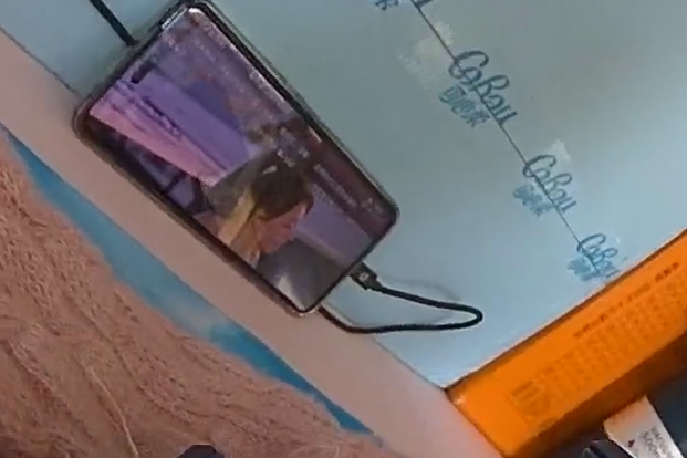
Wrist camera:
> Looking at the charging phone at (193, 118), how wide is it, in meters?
approx. 0.073 m
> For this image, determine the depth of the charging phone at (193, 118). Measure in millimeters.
approx. 333 mm
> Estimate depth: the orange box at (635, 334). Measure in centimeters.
approx. 58.9 cm
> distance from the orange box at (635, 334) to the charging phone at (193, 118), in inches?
approx. 14.9 in
